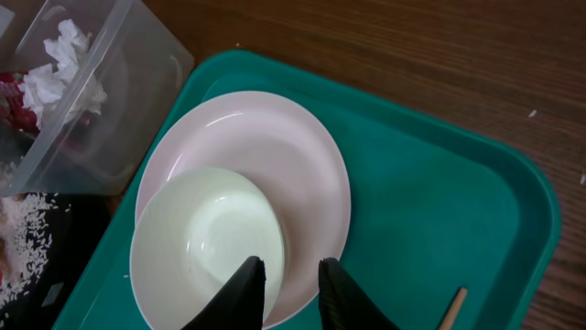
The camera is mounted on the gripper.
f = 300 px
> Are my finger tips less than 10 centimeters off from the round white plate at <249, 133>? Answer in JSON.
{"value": false}
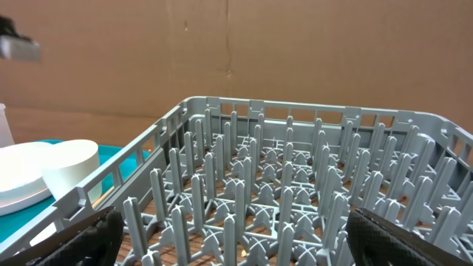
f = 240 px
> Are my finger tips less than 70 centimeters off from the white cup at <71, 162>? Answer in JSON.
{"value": true}
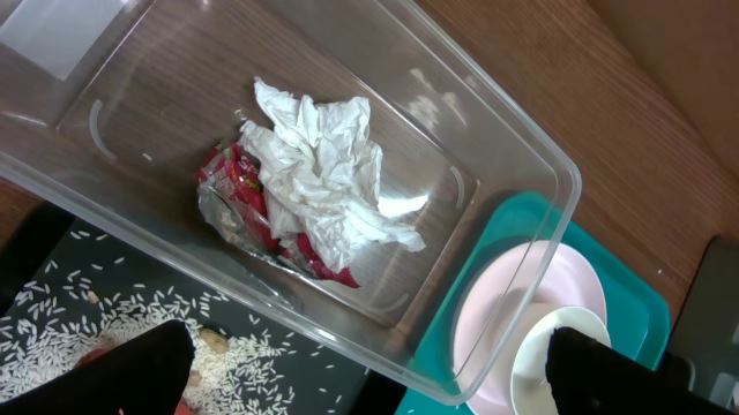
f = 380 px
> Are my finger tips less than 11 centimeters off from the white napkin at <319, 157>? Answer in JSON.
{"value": false}
